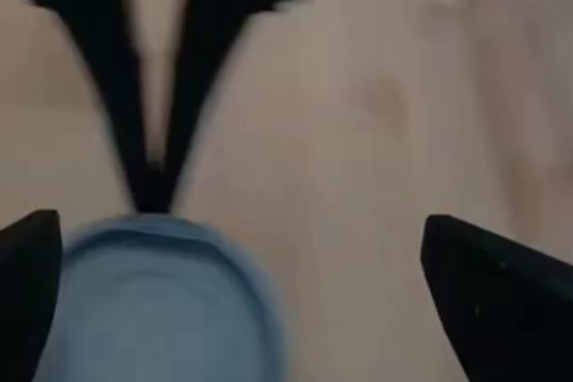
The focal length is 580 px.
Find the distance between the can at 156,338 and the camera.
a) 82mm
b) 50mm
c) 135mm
c
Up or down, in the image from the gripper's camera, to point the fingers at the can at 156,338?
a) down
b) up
a
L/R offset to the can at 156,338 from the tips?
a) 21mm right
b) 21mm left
b
